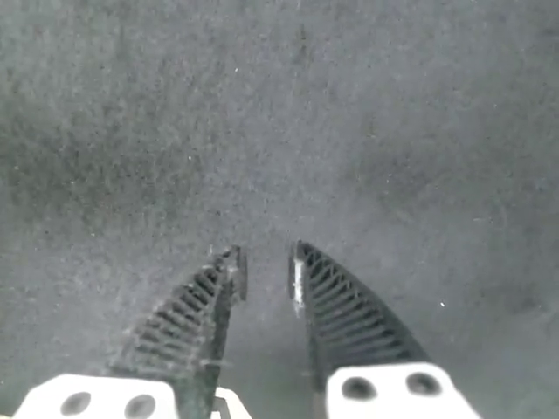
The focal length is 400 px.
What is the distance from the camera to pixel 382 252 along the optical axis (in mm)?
203

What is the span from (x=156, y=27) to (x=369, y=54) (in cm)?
9.2

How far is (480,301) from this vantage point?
214 mm

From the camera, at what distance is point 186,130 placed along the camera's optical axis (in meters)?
0.18

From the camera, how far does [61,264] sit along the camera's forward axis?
195 mm

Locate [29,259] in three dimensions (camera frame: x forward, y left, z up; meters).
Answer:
(0.194, 0.119, -0.027)

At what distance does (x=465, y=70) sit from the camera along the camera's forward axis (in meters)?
0.18

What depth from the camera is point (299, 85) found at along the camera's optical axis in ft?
0.58

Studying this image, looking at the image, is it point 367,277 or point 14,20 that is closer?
point 14,20

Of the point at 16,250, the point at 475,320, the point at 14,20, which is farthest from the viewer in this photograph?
the point at 475,320

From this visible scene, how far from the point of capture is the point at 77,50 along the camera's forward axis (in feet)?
0.55

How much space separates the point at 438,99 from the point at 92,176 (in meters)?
0.16

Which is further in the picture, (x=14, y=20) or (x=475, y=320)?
(x=475, y=320)

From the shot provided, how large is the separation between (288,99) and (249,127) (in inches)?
0.85

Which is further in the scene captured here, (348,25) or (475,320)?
(475,320)

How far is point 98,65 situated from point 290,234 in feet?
0.38

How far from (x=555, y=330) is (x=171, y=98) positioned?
239 mm

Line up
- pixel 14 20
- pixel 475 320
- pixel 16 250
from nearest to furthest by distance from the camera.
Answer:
1. pixel 14 20
2. pixel 16 250
3. pixel 475 320

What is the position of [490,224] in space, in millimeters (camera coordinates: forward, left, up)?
(201, -109, -11)

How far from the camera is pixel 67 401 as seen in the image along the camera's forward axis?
73mm

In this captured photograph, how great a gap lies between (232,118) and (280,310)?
10.2cm

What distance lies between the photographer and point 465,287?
21.1cm

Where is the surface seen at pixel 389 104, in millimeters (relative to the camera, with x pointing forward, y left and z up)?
(182, -52, 46)
